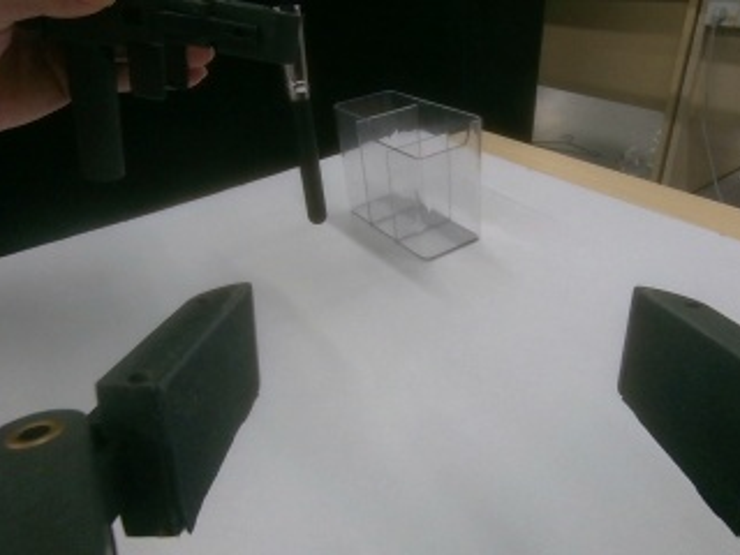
Which is farther out, the spot at (202, 389) or the spot at (704, 241)?

spot at (704, 241)

Tell me how far into the scene the handle at (306, 144) sits, measured from the camera. (in m) Just the number.

0.288

For this image, is the camera closer to the spot at (278, 123) or not, when compared with the spot at (100, 297)? (Y/N)

N

